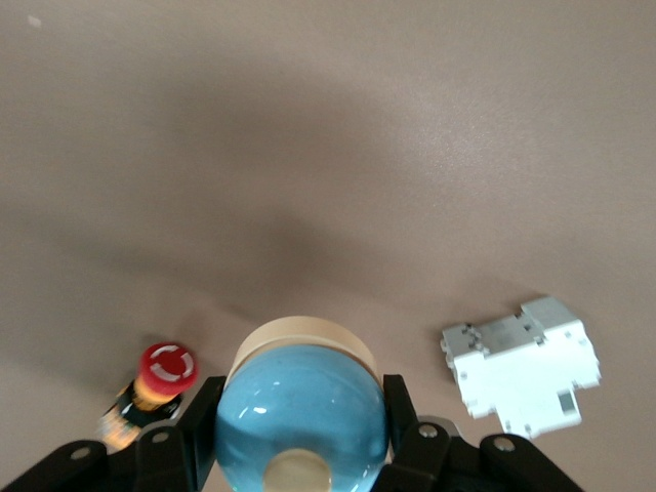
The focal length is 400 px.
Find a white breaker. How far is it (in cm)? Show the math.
Location: (523, 363)
Edge pixels: (460, 393), (594, 349)
Span in pixels = √((594 − 460)² + (393 − 349)²) = 141 px
True span ≈ 7.6 cm
Distance from the camera = focal length × true span ÷ span in pixels = 400 × 7.6 ÷ 141 = 21.6 cm
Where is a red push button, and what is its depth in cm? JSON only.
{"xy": [165, 372], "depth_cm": 25.4}
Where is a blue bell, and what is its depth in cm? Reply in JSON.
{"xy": [298, 411], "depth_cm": 11.7}
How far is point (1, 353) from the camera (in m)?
0.287
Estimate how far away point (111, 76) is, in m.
0.225
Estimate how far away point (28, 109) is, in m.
0.235
